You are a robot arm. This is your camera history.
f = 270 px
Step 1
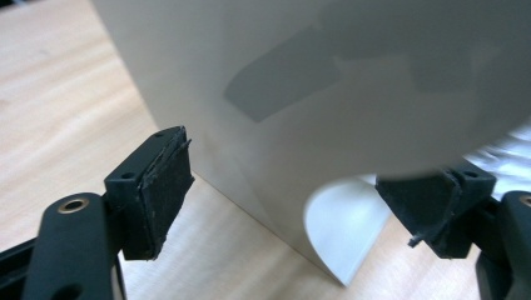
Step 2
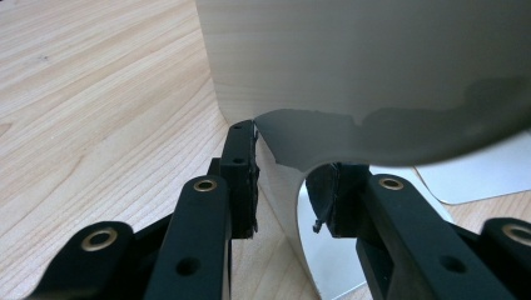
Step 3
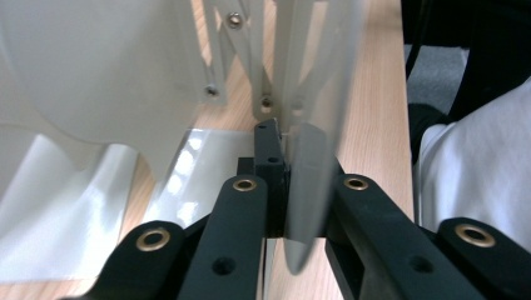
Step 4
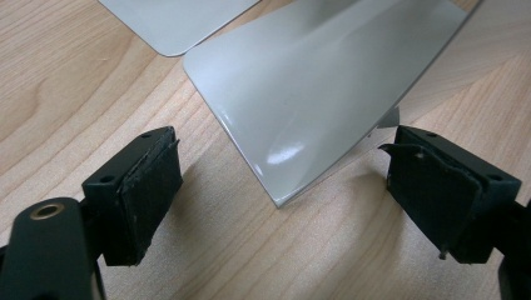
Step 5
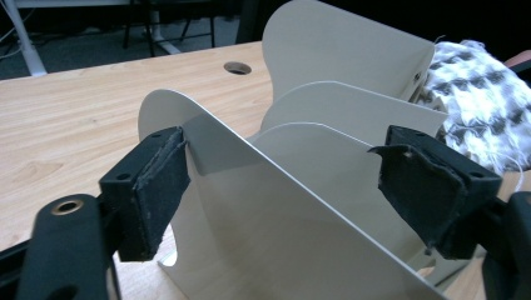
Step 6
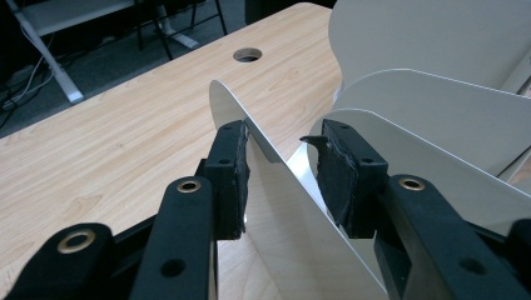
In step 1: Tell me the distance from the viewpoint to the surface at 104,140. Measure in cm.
19.9 cm
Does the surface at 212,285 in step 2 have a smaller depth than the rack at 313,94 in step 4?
yes
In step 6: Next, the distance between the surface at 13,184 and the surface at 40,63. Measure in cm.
180.1 cm
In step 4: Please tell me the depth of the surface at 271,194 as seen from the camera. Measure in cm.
10.0 cm
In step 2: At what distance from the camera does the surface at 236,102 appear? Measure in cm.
13.5 cm
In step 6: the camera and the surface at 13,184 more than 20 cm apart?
yes
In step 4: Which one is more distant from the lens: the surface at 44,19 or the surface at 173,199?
the surface at 44,19
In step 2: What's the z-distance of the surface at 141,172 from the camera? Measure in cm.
15.9 cm
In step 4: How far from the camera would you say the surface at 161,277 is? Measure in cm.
8.8 cm
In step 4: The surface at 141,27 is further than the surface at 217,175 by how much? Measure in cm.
3.1 cm
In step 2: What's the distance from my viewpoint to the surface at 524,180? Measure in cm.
15.4 cm
